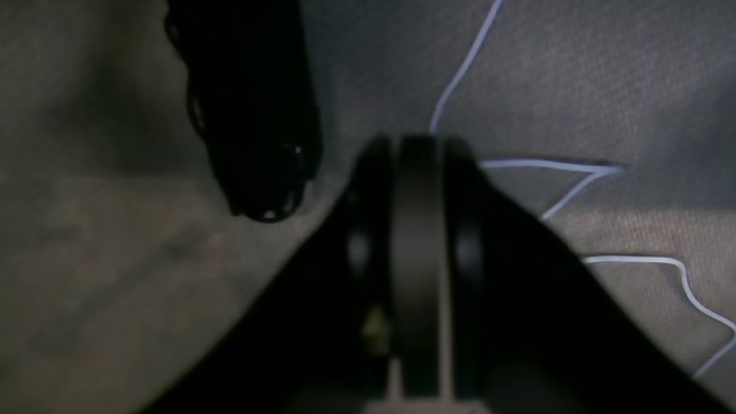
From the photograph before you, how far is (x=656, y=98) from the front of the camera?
23.23 inches

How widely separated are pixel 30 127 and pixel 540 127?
531 mm

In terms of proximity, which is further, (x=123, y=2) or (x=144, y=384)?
(x=144, y=384)

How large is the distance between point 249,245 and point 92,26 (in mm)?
284

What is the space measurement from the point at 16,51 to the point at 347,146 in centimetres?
32.9

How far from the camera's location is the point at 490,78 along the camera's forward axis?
0.597m

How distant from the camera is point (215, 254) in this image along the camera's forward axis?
0.767m

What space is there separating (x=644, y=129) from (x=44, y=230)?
68.9 cm

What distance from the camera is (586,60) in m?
0.576

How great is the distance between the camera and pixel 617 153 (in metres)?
0.629

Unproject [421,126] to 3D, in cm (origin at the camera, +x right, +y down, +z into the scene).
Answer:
(5.7, -8.2, 63.4)

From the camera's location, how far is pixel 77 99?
2.165ft

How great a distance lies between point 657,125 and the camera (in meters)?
0.608

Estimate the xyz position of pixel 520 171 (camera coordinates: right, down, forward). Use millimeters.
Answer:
(165, -38, 653)

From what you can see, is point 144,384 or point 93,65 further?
point 144,384

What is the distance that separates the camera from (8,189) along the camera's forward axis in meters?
0.734

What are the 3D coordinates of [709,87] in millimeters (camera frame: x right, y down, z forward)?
(336, -118, 578)

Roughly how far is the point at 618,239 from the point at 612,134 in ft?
0.462

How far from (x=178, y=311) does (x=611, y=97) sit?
1.942 feet

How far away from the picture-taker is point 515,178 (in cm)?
65.9
